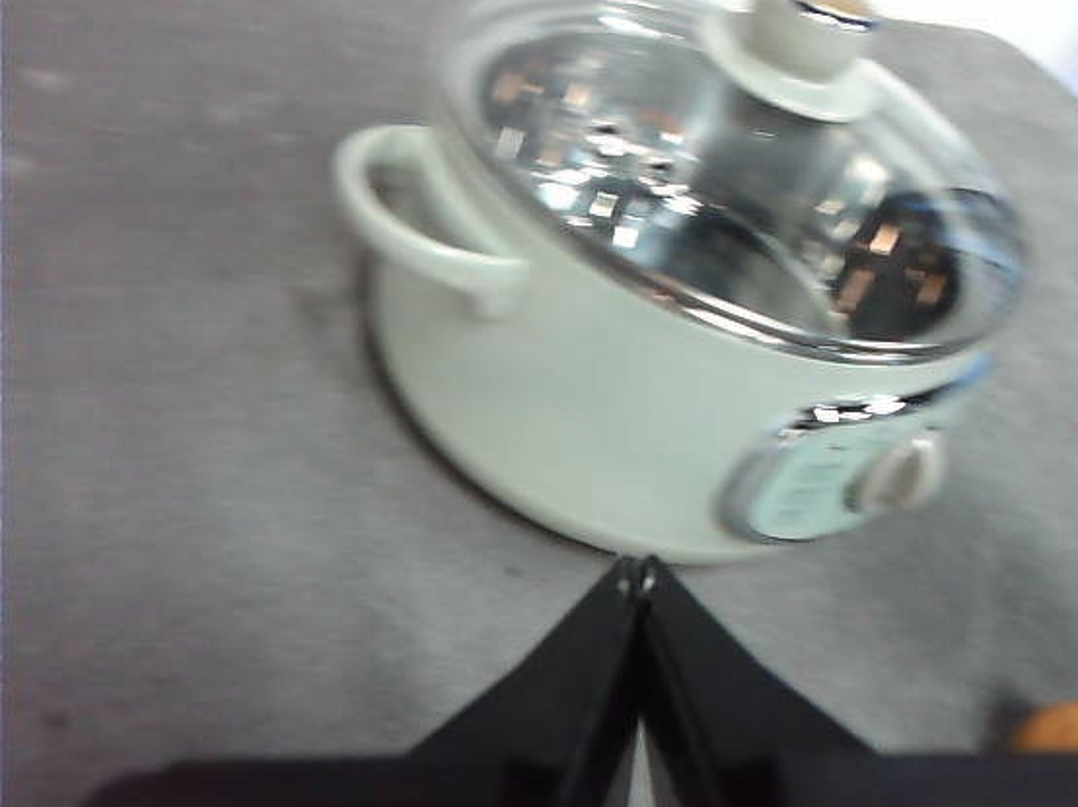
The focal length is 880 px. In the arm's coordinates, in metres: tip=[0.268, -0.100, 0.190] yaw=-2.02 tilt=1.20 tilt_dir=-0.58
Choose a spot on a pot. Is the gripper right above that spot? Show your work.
Pot: pixel (623, 397)
Where the gripper would land: below the image
Offset right in the image ≈ 0.021 m
Offset up in the image ≈ 0.132 m
Image right, in the arm's axes = (cos(yaw), sin(yaw)) = (cos(-2.02), sin(-2.02)) = (-0.434, -0.901)
Image up, in the arm's axes = (-sin(yaw), cos(yaw)) = (0.901, -0.434)
Move = offset right * image right + offset up * image up = 0.021 * (-0.434, -0.901) + 0.132 * (0.901, -0.434) = (0.110, -0.076) m
Target = tip + move = (0.268, -0.100) + (0.110, -0.076) = (0.378, -0.176) m
Length of the move = sqrt(0.110^2 + (-0.076)^2) = 0.134 m
Lined up (within 0.02 m)? 0.134 >= 0.02, so no
